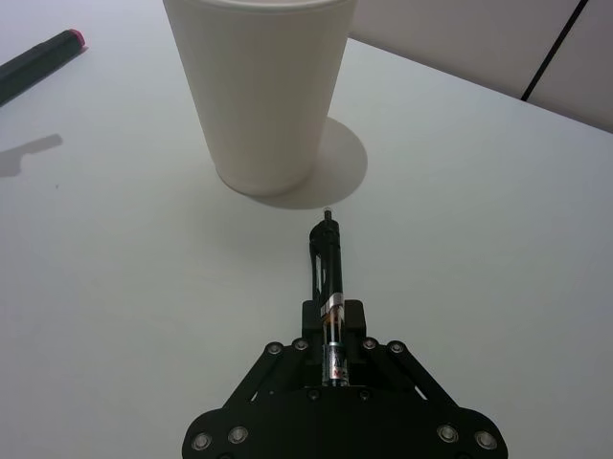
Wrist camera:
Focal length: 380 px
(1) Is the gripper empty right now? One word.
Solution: No
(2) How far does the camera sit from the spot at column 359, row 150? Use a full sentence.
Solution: The estimated depth of the spot at column 359, row 150 from the camera is 25.4 cm.
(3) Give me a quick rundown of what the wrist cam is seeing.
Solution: A black gripper at the bottom is holding a dark pen with a clear section, pointing away from the camera. A plain white cup stands on a white tabletop just beyond the pen tip. A dark marker-like item with a reddish end lies at the upper left.
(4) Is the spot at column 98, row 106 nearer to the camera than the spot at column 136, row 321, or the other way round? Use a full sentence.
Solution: Of the spot at column 136, row 321 and the spot at column 98, row 106, the one in front from the camera's view is the spot at column 136, row 321.
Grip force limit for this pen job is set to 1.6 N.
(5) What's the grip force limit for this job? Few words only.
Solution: 1.6 N
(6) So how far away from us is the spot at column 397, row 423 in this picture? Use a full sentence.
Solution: From the lens, the spot at column 397, row 423 is about 10.5 cm away.
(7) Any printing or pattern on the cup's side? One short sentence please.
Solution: No, the visible side of the cup is plain white.
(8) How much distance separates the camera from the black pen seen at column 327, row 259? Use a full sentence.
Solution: Measured from the camera, the black pen seen at column 327, row 259 is 18.3 cm away.
